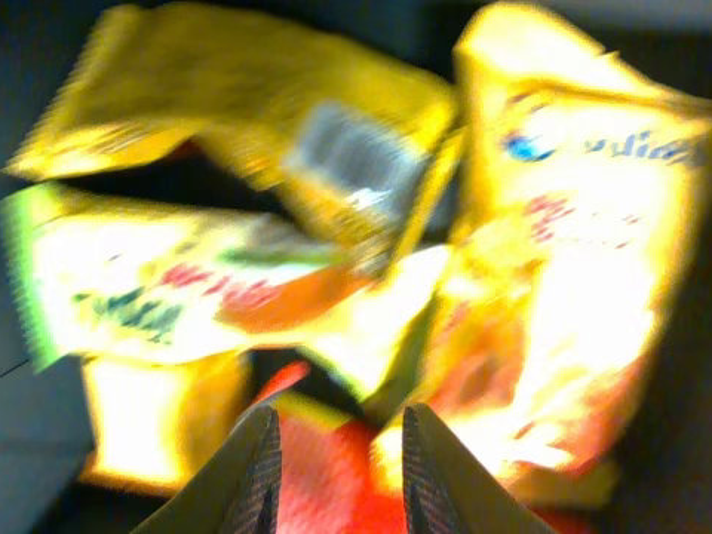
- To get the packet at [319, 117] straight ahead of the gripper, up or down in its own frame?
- It's up in the gripper's frame.
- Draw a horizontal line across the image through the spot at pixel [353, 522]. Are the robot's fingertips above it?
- Yes.
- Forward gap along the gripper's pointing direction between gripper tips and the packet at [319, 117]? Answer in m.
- Around 0.034 m forward.
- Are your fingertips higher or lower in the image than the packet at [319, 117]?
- The fingertips are lower in the image.
